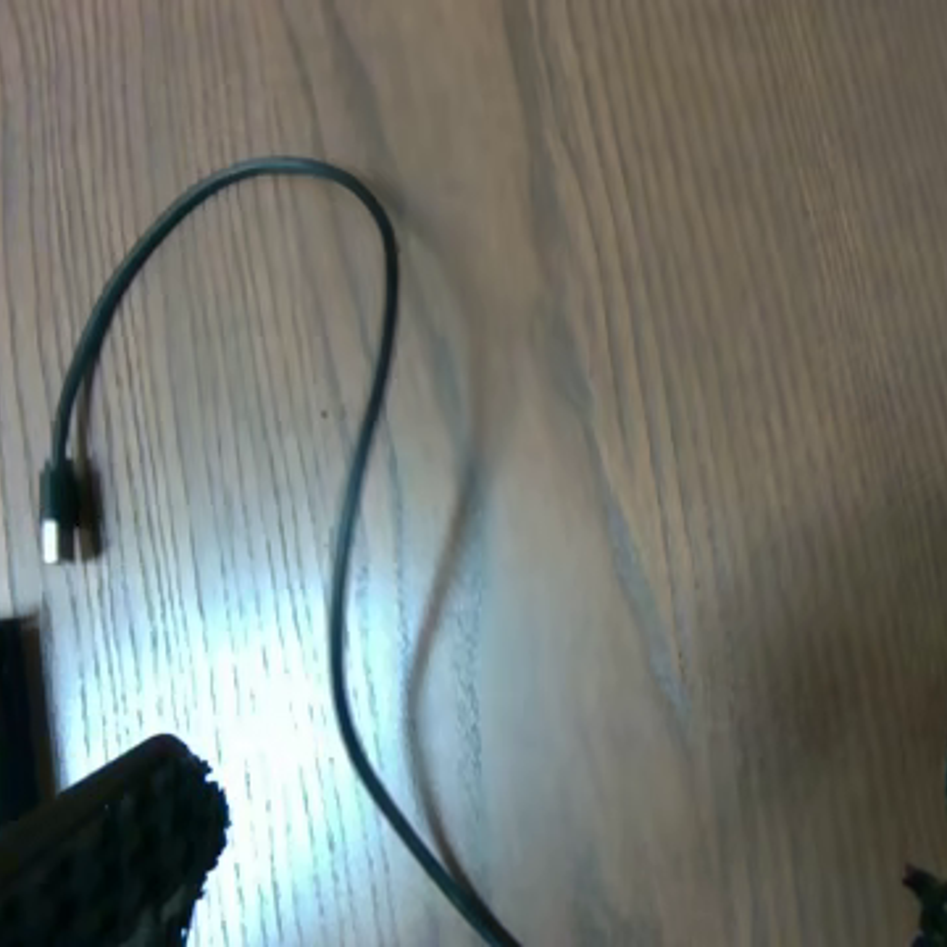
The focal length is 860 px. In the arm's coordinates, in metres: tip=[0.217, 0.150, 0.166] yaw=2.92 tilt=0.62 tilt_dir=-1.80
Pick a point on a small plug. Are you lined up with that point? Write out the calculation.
Small plug: at (69, 514)
Going straight down, the gripper lands at: (564, 674)
Offset right in the picture ~ -0.163 m
Offset up in the picture ~ 0.049 m
Picture right, in the arm's axes = (cos(yaw), sin(yaw)) = (cos(2.92), sin(2.92)) = (-0.976, 0.220)
Picture up, in the arm's axes = (-sin(yaw), cos(yaw)) = (-0.220, -0.976)
Move = offset right * picture right + offset up * picture up = -0.163 * (-0.976, 0.220) + 0.049 * (-0.220, -0.976) = (0.148, -0.084) m
Target = tip + move = (0.217, 0.150) + (0.148, -0.084) = (0.365, 0.066) m
Length of the move = sqrt(0.148**2 + (-0.084)**2) = 0.170 m
Lined up (within 0.02 m)? 0.170 >= 0.02, so no
